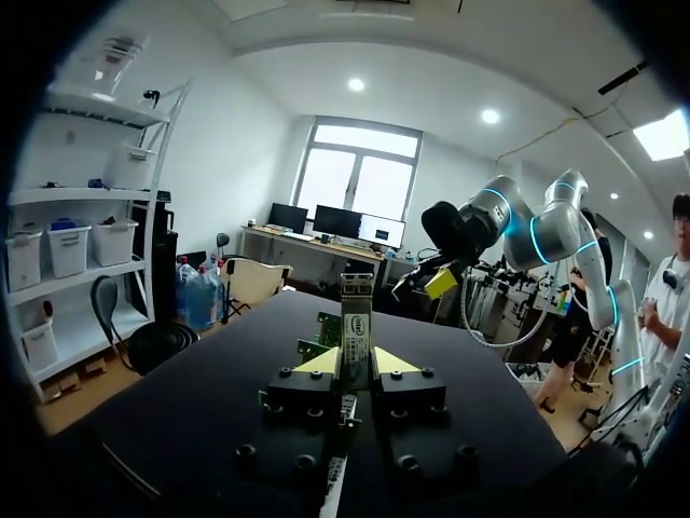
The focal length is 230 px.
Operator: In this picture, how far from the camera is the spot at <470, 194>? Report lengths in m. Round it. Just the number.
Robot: 2.79
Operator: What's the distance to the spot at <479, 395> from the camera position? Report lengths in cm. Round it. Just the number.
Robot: 35
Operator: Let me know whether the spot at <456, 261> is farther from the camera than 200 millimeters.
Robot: yes
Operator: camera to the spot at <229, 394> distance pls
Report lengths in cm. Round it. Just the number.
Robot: 25
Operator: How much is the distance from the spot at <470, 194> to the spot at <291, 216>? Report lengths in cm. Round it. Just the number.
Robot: 259
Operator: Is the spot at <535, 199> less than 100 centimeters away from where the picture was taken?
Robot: no
